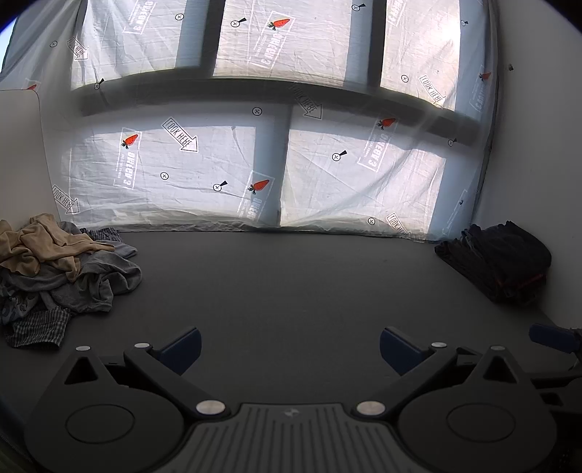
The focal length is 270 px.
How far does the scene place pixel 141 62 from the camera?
0.586m

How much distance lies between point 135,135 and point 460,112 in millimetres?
1174

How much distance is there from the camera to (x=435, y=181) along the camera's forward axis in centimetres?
93.1

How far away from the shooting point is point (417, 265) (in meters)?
0.841

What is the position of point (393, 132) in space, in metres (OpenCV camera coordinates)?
(0.355, -0.457, 0.810)

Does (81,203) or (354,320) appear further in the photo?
(81,203)

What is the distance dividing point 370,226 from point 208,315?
2.338 feet

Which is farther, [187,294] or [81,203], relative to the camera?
[81,203]

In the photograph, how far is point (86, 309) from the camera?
1.567ft

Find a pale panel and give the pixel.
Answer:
(18, 152)

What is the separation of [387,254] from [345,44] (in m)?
0.730

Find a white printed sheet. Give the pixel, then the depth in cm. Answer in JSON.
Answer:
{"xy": [254, 163], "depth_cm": 83.2}

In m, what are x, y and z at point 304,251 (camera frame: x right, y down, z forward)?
(0.045, -0.042, 0.837)

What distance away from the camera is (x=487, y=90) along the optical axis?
710 millimetres

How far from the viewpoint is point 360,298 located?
0.655 metres

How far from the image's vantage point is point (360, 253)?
0.876m

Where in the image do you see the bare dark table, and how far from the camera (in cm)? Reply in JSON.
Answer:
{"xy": [291, 284], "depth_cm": 67.8}

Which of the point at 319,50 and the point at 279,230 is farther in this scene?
the point at 279,230

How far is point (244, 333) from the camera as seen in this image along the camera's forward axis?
51.6cm

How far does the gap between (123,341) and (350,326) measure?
1.530 ft
